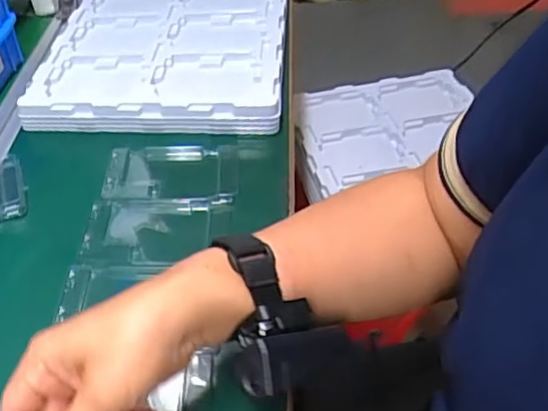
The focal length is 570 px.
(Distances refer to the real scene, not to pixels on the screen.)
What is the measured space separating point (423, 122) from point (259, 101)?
39.6 centimetres

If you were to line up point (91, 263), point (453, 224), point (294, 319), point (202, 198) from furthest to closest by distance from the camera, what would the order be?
point (202, 198), point (91, 263), point (453, 224), point (294, 319)

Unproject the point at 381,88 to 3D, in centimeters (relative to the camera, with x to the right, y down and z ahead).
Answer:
(16.3, -18.8, 98.1)

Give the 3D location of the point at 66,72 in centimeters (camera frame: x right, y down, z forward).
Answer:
(-24.3, -15.6, 63.4)

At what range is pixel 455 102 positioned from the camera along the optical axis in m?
0.946

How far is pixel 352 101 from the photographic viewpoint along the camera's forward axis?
3.164 feet

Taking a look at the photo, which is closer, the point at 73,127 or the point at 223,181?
the point at 223,181

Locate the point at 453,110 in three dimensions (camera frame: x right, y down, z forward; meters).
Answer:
(0.255, -0.140, 0.922)

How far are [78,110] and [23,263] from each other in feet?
0.599

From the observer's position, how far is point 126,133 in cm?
59.8

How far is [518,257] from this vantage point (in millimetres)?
275

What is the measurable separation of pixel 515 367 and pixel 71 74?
540 mm

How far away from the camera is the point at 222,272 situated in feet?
1.060

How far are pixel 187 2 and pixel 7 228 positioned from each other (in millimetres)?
412

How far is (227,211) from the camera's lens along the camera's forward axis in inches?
20.23

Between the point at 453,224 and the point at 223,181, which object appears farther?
the point at 223,181

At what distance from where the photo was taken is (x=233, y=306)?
0.316m

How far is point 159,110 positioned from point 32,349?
33.8 centimetres

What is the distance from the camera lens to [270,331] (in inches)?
12.17

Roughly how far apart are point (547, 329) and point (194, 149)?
0.374 meters

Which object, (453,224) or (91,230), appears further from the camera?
(91,230)

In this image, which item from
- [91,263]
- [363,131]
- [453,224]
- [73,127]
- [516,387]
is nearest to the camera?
[516,387]

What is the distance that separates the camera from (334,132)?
903mm
